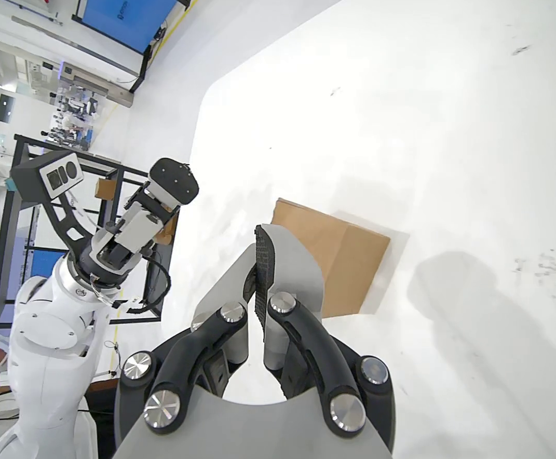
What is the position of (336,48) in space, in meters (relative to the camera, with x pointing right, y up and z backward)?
(0.073, 0.234, -0.323)

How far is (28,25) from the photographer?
255.3 cm

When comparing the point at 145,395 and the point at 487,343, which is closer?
the point at 145,395

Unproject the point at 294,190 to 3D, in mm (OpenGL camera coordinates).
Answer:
(17, 53, -340)

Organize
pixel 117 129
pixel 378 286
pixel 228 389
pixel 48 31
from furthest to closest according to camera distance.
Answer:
pixel 117 129, pixel 48 31, pixel 228 389, pixel 378 286

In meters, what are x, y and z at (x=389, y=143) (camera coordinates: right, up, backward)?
(0.109, 0.087, -0.256)

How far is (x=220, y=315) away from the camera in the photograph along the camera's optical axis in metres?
0.087

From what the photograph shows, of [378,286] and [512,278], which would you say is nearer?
[512,278]

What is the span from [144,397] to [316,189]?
0.915ft

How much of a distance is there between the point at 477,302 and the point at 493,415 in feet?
0.258

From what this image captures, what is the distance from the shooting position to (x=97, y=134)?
13.071 ft

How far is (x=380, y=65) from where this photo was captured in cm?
27.5

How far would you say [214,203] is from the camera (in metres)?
0.479

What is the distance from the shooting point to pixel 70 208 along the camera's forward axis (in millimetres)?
266

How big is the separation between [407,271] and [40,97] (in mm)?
5898

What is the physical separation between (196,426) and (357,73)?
350 millimetres

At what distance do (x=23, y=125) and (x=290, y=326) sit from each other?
5.876 m

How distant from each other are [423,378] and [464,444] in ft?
0.168

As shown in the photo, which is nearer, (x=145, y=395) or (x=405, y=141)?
(x=145, y=395)

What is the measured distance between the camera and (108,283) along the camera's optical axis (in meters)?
0.276

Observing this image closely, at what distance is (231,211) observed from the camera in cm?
43.6

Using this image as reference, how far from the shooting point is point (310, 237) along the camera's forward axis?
204mm

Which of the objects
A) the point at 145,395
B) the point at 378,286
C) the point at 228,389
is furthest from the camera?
the point at 228,389
